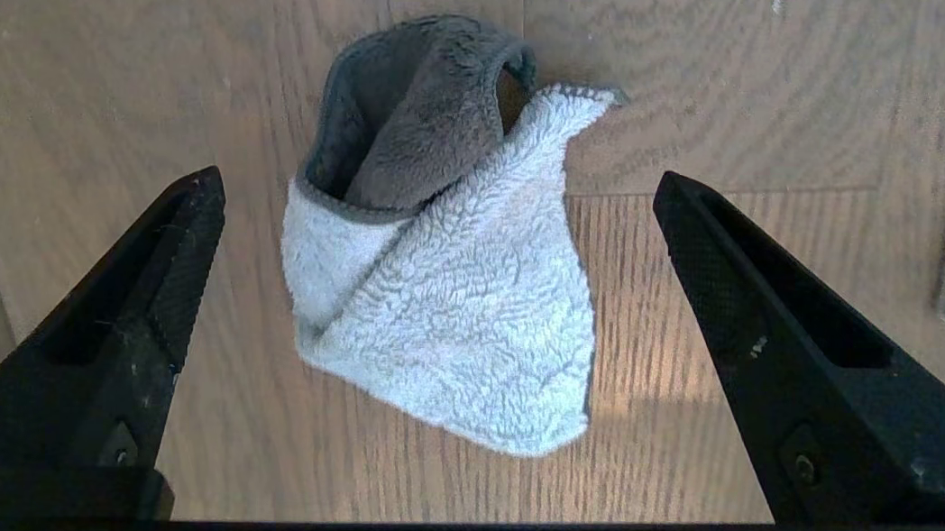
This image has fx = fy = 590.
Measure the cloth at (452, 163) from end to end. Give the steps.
Actual size ≈ 14.5 cm
Endpoints: (424, 421), (469, 17)
Apparent size = sqrt((469 - 424)^2 + (421 - 17)^2) = 406 px
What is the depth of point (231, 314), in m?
0.261
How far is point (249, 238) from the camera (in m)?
0.245
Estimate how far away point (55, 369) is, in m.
0.070
